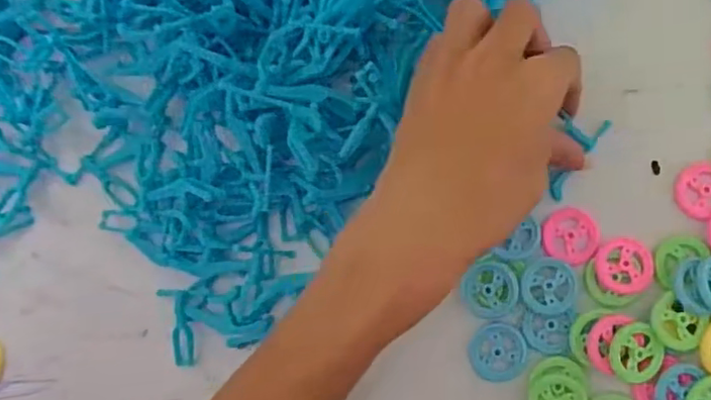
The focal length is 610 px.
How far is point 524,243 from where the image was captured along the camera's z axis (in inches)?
12.09

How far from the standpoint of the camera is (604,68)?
1.042ft

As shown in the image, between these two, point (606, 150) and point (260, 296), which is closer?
point (606, 150)

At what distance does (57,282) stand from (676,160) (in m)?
0.348

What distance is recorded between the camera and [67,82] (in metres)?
0.382

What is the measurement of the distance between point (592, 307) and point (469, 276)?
0.066m

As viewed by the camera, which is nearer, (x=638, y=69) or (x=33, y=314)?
(x=638, y=69)

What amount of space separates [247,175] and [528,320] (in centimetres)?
16.4

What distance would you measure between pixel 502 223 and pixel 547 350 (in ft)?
0.307

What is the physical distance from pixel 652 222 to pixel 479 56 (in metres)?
0.135

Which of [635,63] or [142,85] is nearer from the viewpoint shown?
[635,63]

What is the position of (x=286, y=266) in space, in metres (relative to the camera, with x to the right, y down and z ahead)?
(-0.035, 0.037, 0.343)

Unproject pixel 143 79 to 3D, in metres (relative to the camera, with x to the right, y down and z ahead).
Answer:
(-0.108, -0.063, 0.360)

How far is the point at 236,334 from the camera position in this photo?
1.090 ft

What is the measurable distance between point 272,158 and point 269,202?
0.083 feet

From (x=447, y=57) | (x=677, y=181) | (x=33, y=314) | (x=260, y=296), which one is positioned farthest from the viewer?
(x=33, y=314)

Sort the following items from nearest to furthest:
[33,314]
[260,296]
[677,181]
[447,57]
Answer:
1. [447,57]
2. [677,181]
3. [260,296]
4. [33,314]

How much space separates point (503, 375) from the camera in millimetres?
303

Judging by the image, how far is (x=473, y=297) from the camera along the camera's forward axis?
12.14 inches

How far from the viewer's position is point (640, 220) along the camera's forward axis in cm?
29.9

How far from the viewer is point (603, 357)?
0.277m

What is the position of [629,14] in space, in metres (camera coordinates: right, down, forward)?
(0.150, -0.102, 0.317)

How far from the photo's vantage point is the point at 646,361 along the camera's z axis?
0.277 meters
